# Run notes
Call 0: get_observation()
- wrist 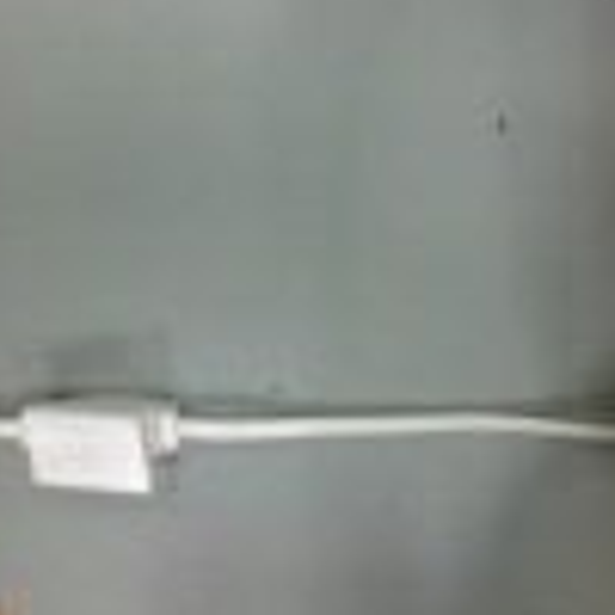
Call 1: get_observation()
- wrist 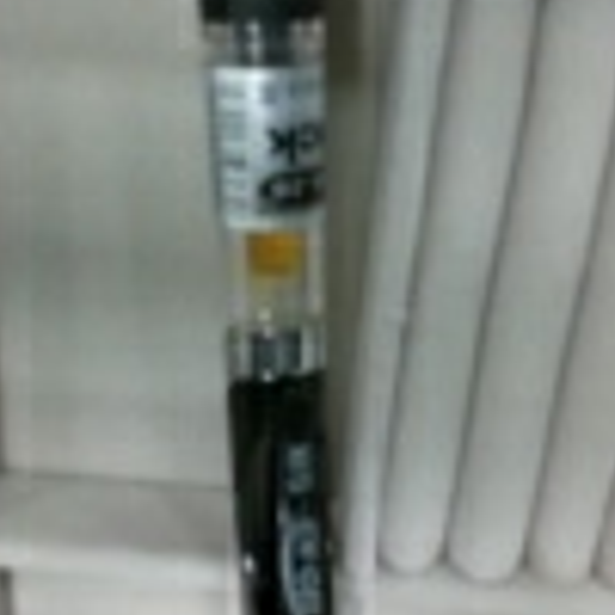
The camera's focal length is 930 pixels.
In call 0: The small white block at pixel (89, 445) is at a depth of 32.7cm.
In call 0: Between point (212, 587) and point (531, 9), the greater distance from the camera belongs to point (212, 587).
